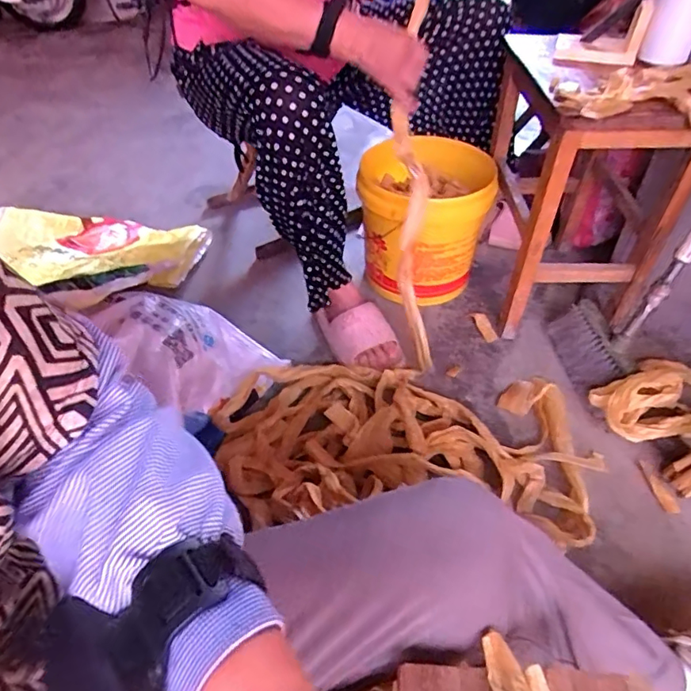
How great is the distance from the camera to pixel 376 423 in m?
0.797

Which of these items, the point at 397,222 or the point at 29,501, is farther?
the point at 397,222

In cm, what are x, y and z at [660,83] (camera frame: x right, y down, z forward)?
(43.1, -35.9, 73.0)

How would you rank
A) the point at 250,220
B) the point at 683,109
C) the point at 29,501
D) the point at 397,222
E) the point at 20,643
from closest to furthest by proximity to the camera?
1. the point at 29,501
2. the point at 20,643
3. the point at 683,109
4. the point at 397,222
5. the point at 250,220

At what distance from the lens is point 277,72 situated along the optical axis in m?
0.674

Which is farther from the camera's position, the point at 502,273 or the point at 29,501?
the point at 502,273

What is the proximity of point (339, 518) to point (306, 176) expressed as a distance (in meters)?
0.496

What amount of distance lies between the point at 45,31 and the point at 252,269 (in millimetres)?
1850

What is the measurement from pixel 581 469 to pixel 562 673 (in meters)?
0.472

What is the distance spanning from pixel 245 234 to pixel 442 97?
50.2 cm

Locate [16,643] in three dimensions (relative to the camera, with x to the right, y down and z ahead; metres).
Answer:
(-0.192, 0.174, 0.311)

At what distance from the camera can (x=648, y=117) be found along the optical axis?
2.274ft

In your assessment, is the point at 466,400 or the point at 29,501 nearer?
the point at 29,501

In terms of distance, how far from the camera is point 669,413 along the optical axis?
0.819m

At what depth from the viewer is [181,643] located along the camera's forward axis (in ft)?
0.714

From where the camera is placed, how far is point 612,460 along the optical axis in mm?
802

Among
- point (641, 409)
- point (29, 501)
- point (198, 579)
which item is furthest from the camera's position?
point (641, 409)

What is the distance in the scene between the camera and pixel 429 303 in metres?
1.067

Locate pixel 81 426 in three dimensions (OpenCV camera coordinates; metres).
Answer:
(-0.131, 0.040, 0.263)

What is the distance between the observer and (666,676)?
478 mm

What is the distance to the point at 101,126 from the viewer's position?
185.4 cm

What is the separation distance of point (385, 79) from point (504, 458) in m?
0.574

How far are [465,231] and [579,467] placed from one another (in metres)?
0.432
